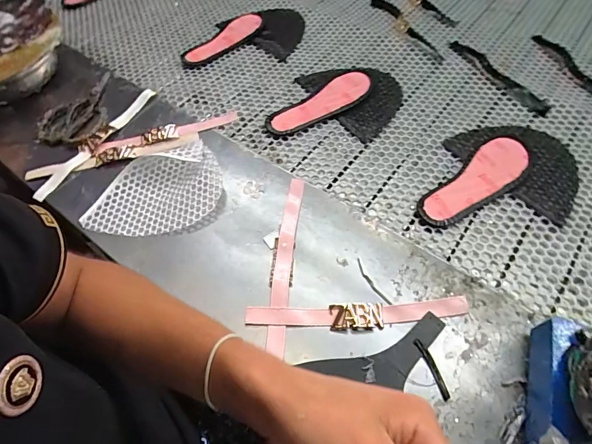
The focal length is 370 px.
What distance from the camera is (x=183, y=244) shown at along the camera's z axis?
19.36 inches

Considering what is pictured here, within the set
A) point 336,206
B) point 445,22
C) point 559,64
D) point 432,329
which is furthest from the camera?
point 445,22

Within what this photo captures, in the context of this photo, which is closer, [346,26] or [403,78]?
[403,78]

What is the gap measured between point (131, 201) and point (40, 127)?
239 mm

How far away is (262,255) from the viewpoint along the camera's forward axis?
47.3cm

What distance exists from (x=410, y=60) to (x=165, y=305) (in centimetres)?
65.5

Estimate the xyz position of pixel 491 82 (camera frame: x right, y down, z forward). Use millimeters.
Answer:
(354, -253, 662)

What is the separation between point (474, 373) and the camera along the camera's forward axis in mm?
386

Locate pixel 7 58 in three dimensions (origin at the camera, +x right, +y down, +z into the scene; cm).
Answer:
(-48.9, -27.7, 62.0)

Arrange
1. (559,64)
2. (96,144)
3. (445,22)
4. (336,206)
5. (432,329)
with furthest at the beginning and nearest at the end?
(445,22) > (559,64) > (96,144) > (336,206) > (432,329)

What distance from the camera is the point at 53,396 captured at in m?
0.219

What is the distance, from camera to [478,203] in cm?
52.3

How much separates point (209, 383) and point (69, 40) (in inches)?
33.02

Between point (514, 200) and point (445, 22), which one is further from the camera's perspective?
point (445, 22)

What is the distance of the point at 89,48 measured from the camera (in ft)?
2.485

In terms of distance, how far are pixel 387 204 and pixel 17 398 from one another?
458 millimetres

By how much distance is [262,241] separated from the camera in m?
0.483

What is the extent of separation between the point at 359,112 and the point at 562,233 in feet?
1.159

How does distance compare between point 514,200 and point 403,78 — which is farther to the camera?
point 403,78

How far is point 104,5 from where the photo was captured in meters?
0.833

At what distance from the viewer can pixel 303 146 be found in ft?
1.982

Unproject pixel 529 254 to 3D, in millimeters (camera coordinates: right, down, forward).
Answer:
(306, 43, 481)

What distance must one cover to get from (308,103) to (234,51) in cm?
22.9
